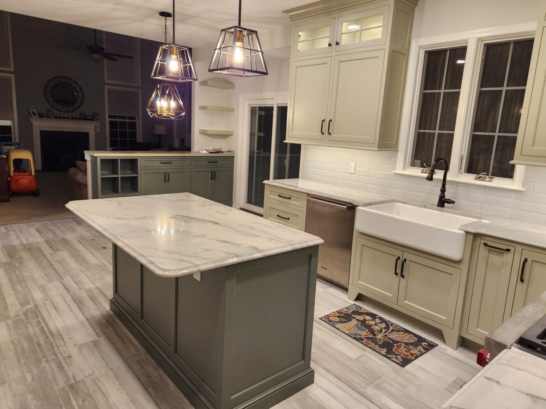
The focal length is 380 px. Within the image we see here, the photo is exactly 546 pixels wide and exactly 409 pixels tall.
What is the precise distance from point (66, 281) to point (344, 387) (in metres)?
2.75

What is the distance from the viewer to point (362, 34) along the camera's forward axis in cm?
348

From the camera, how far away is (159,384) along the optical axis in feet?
7.25

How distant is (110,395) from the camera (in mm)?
2092

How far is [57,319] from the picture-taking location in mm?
2896

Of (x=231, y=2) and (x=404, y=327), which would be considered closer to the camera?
(x=404, y=327)

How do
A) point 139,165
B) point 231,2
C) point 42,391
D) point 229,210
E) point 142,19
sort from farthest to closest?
point 139,165, point 142,19, point 231,2, point 229,210, point 42,391

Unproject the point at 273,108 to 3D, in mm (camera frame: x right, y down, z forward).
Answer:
(3, -1471, 5832)

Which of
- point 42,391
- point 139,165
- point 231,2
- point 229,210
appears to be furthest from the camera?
point 139,165

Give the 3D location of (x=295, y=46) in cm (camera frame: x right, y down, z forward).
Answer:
(24, -171, 409)

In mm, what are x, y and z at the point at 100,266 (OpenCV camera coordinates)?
(-1819, 656, 4000)

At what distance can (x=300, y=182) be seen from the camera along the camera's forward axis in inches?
166

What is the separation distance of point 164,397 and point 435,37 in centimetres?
343

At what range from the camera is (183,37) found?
5512mm

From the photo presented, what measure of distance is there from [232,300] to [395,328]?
5.55 ft

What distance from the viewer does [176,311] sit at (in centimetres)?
217

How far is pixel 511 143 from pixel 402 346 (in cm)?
179

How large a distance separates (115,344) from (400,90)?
3.15 meters

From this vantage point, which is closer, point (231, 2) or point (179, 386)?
point (179, 386)

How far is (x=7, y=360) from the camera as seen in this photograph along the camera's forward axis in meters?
2.36

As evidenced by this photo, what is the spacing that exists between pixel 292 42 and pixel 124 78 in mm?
8423

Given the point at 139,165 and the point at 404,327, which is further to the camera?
the point at 139,165

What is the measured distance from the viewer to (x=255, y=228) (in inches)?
89.6
